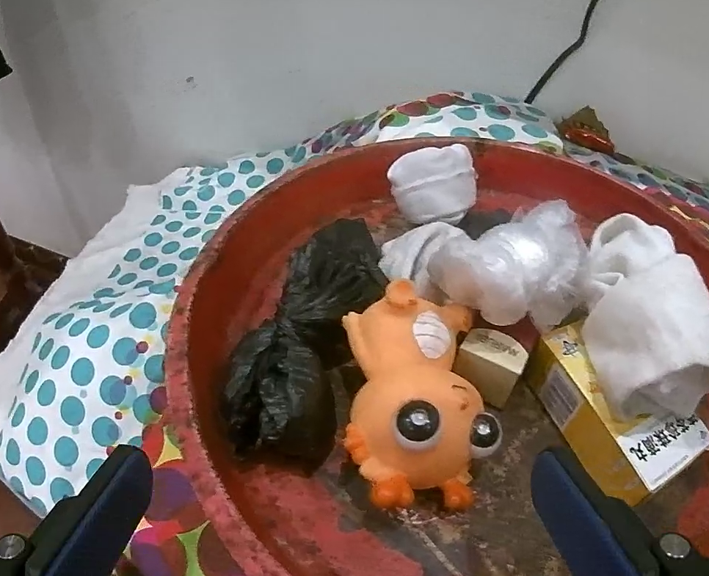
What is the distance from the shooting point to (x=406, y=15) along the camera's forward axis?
41.8 cm

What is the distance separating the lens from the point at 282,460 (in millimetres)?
174

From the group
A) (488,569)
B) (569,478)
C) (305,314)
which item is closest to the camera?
(569,478)

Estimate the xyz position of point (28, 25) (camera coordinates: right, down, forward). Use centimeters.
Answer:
(-59.8, -50.9, 57.5)

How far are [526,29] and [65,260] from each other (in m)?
1.203

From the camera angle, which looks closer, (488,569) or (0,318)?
(488,569)

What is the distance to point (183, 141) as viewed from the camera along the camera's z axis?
0.648m

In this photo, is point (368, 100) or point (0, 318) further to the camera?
point (0, 318)

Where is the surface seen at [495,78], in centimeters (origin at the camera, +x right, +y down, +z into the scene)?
(14.9, -22.4, 42.9)

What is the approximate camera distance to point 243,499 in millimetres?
156

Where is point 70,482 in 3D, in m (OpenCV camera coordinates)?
(-0.228, 0.153, 0.286)

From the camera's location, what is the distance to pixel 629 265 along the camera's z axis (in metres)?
0.160

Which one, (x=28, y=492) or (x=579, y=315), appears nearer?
(x=579, y=315)

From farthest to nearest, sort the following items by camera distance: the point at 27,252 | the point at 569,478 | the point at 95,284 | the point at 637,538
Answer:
1. the point at 27,252
2. the point at 95,284
3. the point at 569,478
4. the point at 637,538

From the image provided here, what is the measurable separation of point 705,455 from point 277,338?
8.66 inches

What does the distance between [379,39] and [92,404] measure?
46.1cm

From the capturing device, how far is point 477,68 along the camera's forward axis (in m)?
0.429

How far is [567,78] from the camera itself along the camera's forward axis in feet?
1.295

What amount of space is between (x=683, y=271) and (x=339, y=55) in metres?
0.448

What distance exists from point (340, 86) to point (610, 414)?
0.468 metres

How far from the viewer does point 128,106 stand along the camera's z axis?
640 millimetres

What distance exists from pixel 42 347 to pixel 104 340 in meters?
0.087

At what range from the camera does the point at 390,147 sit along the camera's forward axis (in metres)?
0.299
